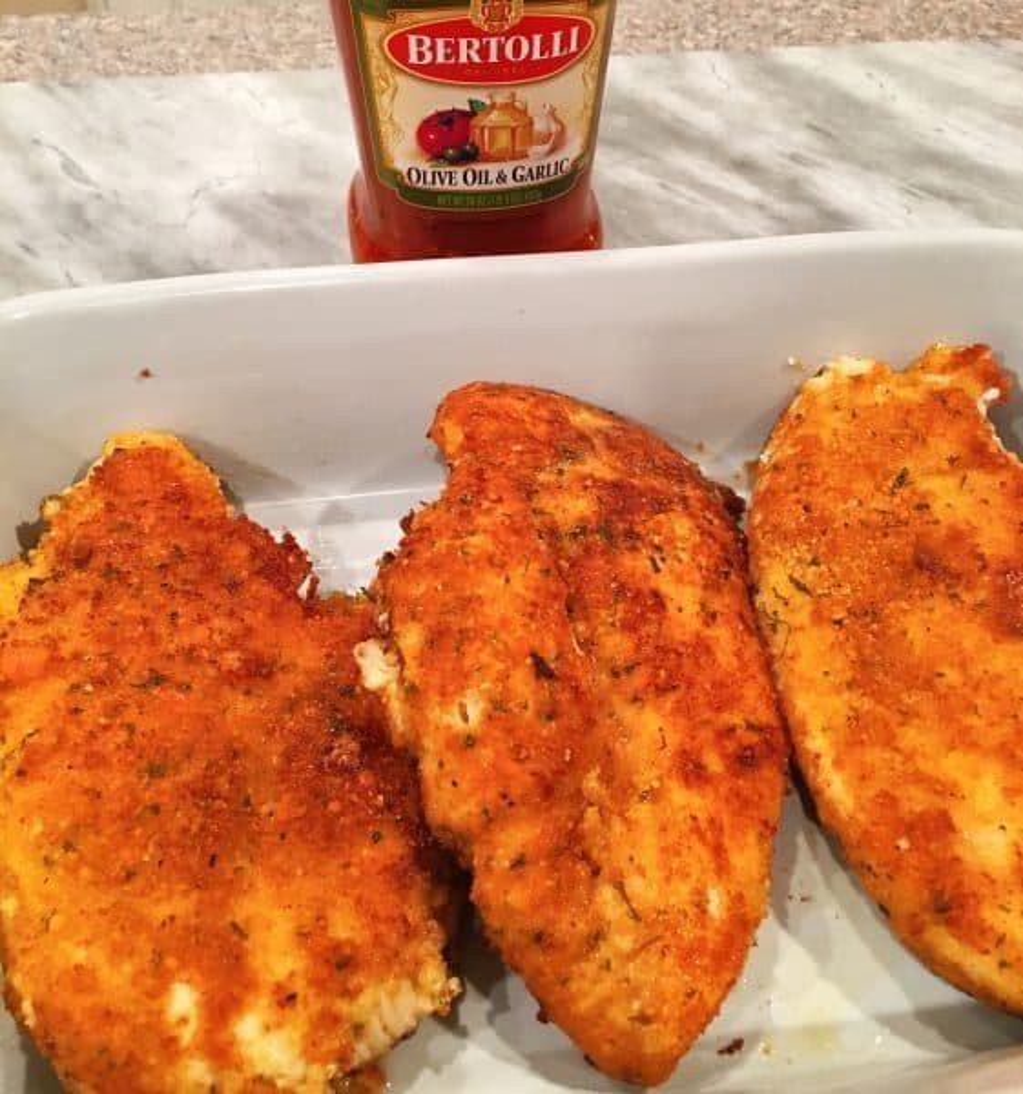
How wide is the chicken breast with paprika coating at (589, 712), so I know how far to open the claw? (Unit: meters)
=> I'd estimate 0.079 metres.
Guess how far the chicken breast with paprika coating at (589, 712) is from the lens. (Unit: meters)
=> Approximately 0.373 metres.
